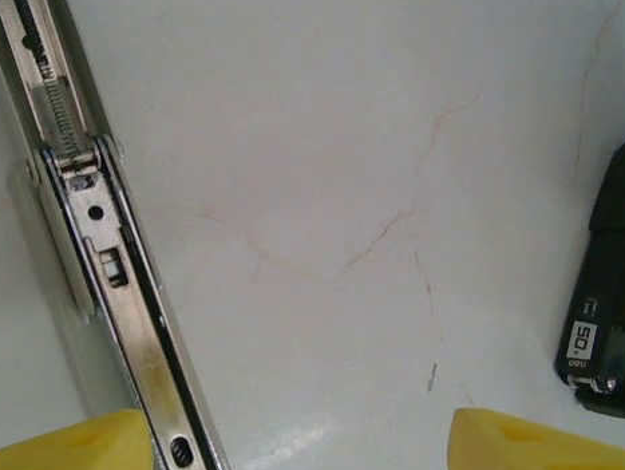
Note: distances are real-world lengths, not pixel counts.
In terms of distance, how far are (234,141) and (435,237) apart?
0.333ft

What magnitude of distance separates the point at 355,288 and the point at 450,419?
3.08 inches

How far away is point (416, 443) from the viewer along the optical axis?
8.87 inches

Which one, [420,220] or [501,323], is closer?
[420,220]

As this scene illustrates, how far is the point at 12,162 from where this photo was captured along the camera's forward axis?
0.152 metres

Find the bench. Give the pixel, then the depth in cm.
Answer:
(371, 121), 22.2 cm

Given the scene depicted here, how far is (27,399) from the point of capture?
15.1cm

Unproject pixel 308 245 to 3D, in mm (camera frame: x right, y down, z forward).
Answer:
(-2, 4, 203)

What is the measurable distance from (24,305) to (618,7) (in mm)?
356

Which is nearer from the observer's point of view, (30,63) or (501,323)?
(30,63)

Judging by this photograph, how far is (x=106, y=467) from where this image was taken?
7.3 centimetres

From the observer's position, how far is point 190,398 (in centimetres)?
14.8

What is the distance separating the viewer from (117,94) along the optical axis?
169 millimetres

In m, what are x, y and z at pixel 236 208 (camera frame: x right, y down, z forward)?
(-0.027, -0.010, 0.189)

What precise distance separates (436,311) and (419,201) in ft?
0.161

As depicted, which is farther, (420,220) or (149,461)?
(420,220)

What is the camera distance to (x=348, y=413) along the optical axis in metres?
0.209

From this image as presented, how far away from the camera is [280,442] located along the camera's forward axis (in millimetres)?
193
